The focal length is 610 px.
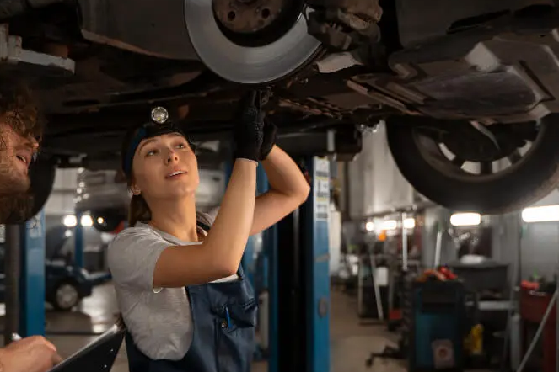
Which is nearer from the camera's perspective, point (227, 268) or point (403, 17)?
point (227, 268)

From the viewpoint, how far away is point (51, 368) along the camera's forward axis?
34.3 inches

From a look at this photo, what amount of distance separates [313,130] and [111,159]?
153 cm

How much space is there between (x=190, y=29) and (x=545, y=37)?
2.49 ft

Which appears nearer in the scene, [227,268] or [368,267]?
[227,268]

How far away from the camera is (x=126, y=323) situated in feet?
4.63

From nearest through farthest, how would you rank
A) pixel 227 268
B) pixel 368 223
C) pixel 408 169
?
pixel 227 268
pixel 408 169
pixel 368 223

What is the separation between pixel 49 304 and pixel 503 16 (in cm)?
925

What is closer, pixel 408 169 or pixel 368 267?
pixel 408 169

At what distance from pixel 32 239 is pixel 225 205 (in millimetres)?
3640

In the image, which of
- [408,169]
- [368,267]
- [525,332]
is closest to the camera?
[408,169]

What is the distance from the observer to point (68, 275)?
890 centimetres

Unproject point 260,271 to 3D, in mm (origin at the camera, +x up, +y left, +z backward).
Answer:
(-906, 208, -6374)

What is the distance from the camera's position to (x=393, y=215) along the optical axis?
32.2ft

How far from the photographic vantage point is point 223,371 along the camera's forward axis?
1371 millimetres

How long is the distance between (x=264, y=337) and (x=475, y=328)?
1855mm

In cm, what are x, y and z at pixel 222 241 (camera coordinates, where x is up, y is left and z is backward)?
(-11, 11, -119)

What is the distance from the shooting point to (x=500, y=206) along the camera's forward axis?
2.33 metres

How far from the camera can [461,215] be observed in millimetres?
5777

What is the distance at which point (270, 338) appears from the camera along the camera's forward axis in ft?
8.94

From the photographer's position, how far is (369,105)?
81.6 inches

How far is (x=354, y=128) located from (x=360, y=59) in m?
1.11

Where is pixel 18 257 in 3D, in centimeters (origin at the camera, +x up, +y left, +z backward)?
(-54, 195, -434)
